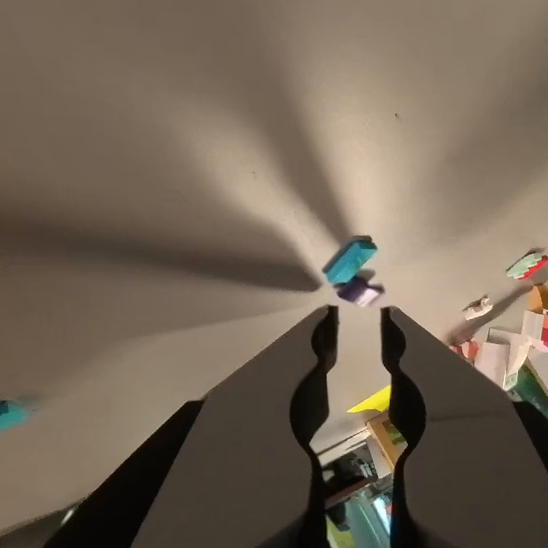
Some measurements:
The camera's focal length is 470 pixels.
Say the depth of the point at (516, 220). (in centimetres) 17.3 centimetres.
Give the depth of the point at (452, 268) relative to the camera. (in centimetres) 18.8 centimetres.
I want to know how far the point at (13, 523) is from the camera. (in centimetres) 22.1 centimetres.
